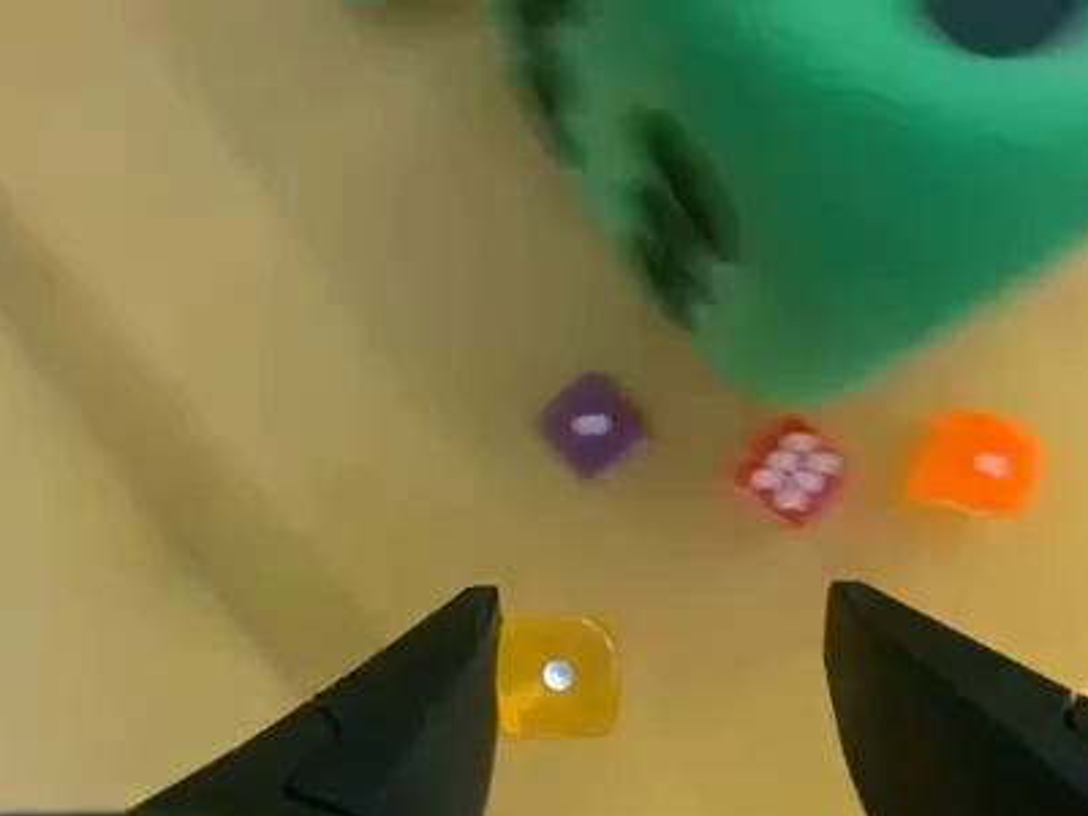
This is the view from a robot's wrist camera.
How broad is the small purple die at (594, 425) in m?
0.014 m
Of the bright green die at (850, 159) and the tiny yellow die at (564, 643), which sits deeper in the scene?
the tiny yellow die
what's the real distance the tiny yellow die at (564, 643) to the small purple die at (594, 425)
Report lengths in m.
0.036 m
